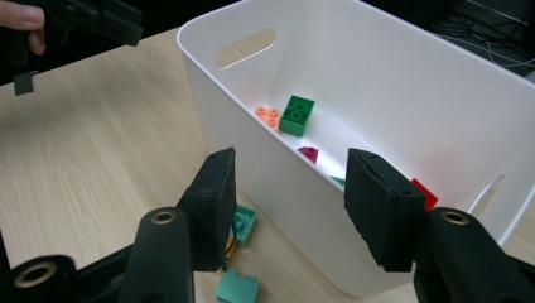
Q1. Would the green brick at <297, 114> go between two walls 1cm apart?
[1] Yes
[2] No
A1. 2

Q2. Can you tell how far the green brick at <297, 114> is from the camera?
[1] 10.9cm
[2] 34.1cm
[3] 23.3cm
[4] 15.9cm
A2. 2

